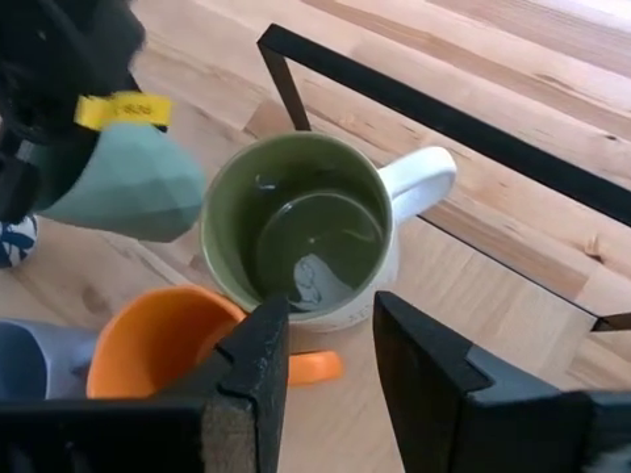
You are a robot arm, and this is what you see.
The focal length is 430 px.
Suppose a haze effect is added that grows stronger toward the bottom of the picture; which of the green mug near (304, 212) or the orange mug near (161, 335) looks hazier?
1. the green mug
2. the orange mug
2. the orange mug
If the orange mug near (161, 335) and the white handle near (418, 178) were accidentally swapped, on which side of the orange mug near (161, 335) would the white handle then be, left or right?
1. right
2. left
2. left
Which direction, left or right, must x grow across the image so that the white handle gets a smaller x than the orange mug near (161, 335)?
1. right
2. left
2. left
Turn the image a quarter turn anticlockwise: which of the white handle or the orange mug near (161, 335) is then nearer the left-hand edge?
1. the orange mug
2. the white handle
2. the white handle
